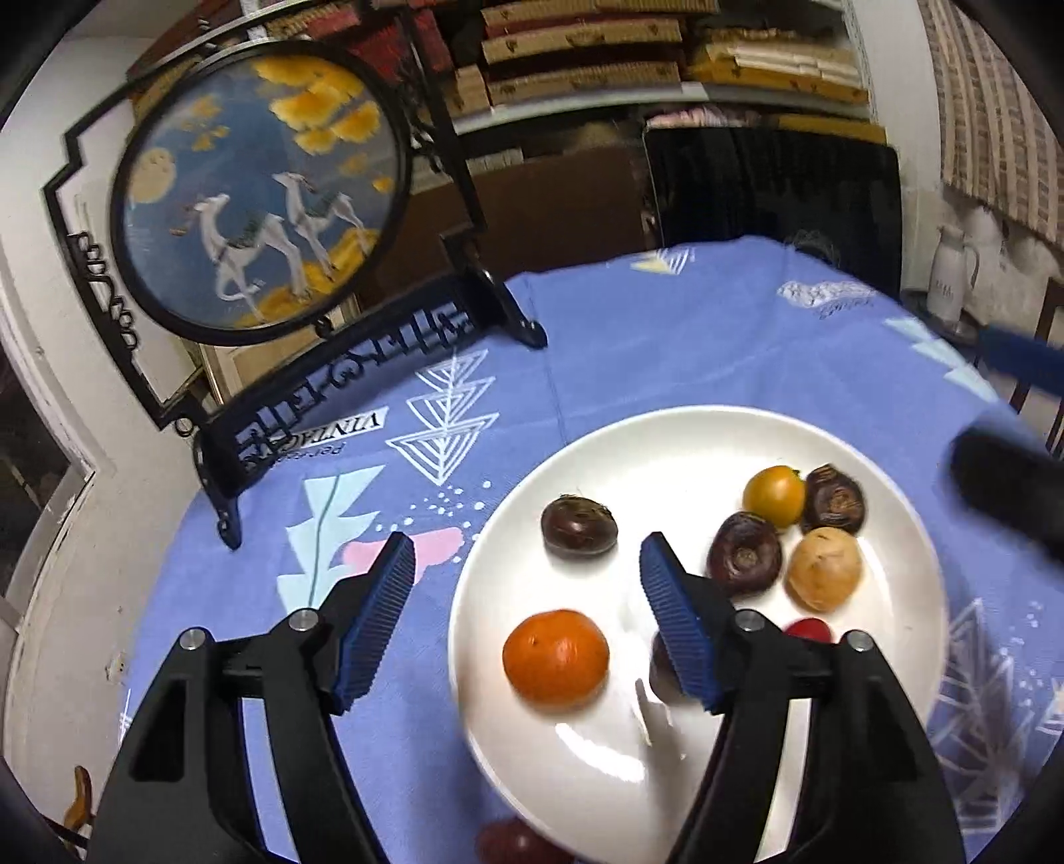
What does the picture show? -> A black gripper with blue pads reaches over a white plate of small fruits on a blue patterned tablecloth, with a round decorative picture of two white animals in a black frame behind it.
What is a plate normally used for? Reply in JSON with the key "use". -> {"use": "holding and serving food"}
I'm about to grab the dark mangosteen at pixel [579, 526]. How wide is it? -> 4.1 cm
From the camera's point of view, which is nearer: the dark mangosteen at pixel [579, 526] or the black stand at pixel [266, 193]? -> The dark mangosteen
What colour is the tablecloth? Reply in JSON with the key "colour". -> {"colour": "blue"}
